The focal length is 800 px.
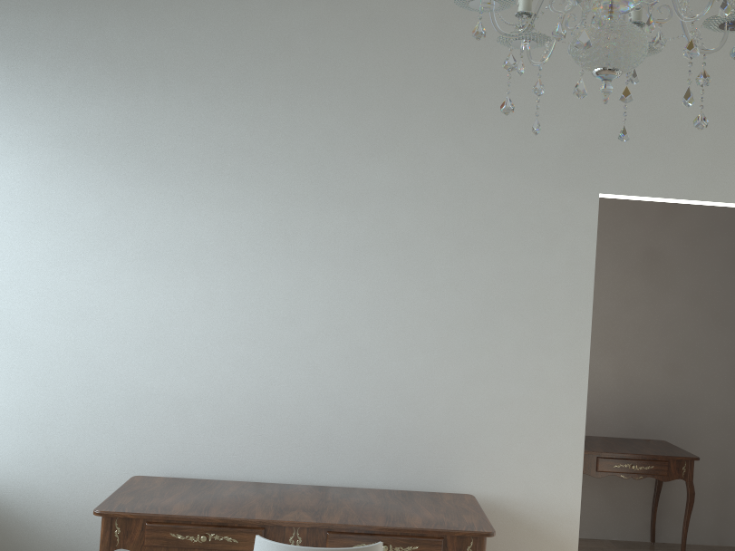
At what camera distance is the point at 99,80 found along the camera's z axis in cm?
352

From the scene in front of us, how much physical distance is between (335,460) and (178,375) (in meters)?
0.77

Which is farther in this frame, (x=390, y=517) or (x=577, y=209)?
(x=577, y=209)

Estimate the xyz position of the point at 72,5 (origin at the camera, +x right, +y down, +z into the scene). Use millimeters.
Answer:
(-1280, -1173, 3521)

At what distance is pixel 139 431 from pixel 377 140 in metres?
1.63

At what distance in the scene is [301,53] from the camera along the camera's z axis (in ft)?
11.6

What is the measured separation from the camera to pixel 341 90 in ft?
11.6

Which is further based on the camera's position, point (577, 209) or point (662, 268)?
point (662, 268)

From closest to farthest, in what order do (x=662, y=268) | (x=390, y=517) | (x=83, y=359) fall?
1. (x=390, y=517)
2. (x=83, y=359)
3. (x=662, y=268)

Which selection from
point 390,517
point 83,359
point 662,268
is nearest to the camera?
point 390,517

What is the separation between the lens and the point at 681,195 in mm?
3564

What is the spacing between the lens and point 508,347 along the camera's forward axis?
354 cm

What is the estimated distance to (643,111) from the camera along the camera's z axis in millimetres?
3567

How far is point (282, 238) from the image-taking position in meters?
3.52

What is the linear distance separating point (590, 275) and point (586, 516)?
227 centimetres

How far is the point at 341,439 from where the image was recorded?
11.5 ft

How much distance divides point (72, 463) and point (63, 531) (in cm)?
29

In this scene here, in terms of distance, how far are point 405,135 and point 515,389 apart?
1.22 meters

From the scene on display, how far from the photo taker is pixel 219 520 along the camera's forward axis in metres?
2.87

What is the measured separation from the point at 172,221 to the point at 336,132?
813mm

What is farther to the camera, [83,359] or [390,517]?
[83,359]

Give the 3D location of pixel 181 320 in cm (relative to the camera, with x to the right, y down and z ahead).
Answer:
(-80, 19, 351)

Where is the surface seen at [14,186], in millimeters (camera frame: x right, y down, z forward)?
(-1522, -385, 3502)
